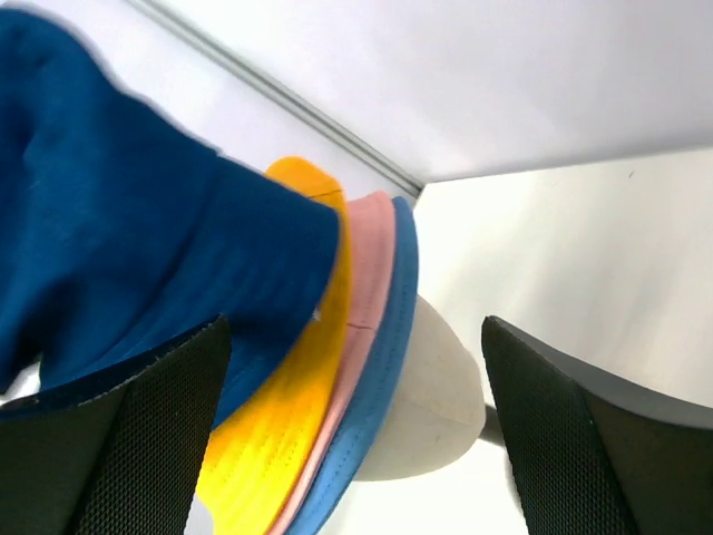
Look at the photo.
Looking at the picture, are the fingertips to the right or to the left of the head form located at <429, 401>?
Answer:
left
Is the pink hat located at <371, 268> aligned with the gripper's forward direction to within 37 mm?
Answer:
yes
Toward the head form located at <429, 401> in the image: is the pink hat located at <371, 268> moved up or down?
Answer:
down
